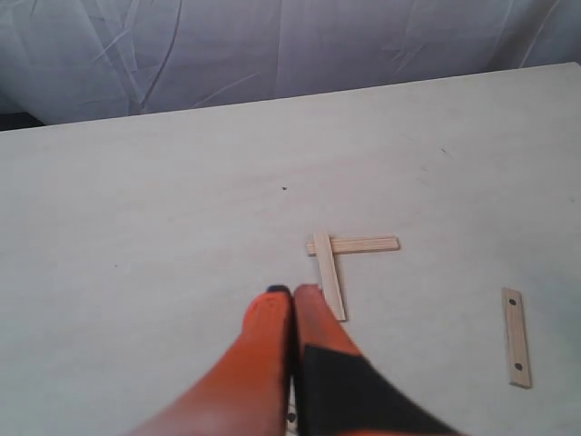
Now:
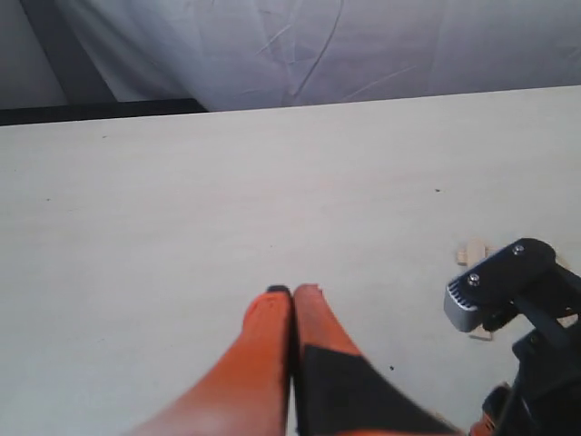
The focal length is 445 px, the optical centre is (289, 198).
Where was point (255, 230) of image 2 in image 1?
[100, 250]
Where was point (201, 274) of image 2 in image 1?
[37, 307]
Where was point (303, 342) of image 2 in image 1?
on the gripper
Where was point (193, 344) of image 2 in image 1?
[31, 386]
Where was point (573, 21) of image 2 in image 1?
[392, 27]
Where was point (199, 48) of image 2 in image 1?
[23, 57]
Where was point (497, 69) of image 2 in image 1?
[334, 72]
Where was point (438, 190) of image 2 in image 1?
[284, 188]
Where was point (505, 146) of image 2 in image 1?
[342, 143]
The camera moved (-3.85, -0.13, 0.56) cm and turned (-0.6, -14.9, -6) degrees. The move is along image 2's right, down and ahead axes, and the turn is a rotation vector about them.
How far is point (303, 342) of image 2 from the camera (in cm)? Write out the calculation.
Match in image 1: it moves with the camera, so can't triangulate
Depth by eye ≈ 8.7 cm
